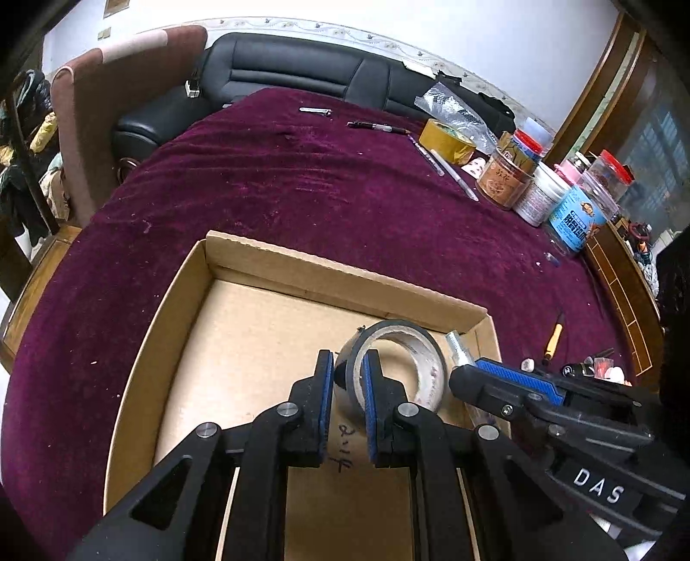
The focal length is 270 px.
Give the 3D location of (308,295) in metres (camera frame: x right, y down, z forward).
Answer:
(-0.025, 0.002, 0.171)

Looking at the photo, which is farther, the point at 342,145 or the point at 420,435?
the point at 342,145

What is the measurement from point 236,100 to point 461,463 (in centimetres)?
137.5

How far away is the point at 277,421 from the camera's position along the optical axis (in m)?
0.07

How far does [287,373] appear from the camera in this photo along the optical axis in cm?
14.4

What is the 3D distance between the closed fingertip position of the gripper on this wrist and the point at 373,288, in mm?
50

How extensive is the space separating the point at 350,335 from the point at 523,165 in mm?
382

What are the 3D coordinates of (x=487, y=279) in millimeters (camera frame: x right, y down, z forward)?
(152, -13, 255)

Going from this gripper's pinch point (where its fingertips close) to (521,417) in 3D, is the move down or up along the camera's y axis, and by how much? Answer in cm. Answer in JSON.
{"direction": "down", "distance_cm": 1.8}

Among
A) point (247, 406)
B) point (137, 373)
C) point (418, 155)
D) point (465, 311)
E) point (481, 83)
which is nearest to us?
point (137, 373)

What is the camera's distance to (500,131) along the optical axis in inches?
43.37

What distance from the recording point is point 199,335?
0.458ft

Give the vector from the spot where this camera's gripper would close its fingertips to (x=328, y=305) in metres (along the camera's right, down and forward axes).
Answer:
(-0.012, -0.025, 0.047)

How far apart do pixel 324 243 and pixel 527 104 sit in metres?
1.86

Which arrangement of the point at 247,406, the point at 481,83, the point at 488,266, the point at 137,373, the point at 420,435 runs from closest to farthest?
the point at 420,435 < the point at 137,373 < the point at 247,406 < the point at 488,266 < the point at 481,83

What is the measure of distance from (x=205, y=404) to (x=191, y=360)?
0.090ft

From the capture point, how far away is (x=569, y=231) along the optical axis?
1.153 ft

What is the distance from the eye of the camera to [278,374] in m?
0.14

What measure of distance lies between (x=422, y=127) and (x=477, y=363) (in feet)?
1.81

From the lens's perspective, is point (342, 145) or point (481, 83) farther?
point (481, 83)

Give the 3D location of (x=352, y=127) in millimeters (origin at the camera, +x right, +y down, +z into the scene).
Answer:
(9, -271, 377)

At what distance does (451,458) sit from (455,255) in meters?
0.24

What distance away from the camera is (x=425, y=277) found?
227 mm

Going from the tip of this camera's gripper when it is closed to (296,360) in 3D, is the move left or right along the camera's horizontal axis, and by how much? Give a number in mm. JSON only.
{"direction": "left", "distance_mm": 29}

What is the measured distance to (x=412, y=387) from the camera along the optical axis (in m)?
0.15

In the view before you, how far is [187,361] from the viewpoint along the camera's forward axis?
12.9 cm

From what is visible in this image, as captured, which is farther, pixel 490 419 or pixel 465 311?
pixel 465 311
